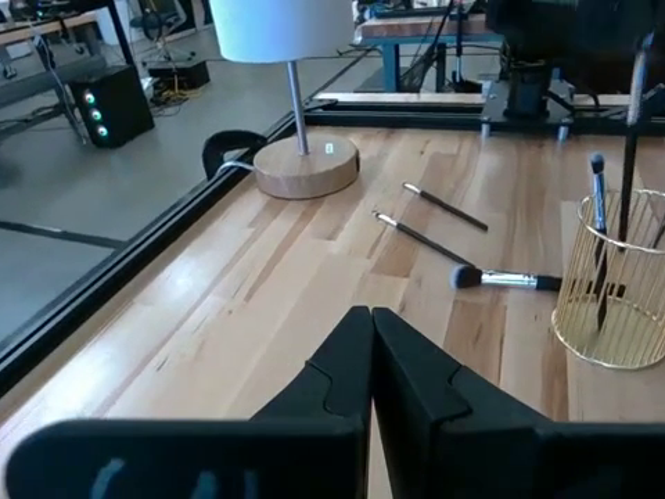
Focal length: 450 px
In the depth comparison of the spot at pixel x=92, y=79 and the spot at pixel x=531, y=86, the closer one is the spot at pixel x=531, y=86.
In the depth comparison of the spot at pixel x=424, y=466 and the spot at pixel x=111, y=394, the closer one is the spot at pixel x=424, y=466.
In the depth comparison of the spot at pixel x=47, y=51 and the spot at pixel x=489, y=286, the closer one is the spot at pixel x=489, y=286.
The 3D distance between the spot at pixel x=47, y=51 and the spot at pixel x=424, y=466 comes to 4.043 meters.
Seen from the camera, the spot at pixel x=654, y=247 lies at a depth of 0.307 meters.
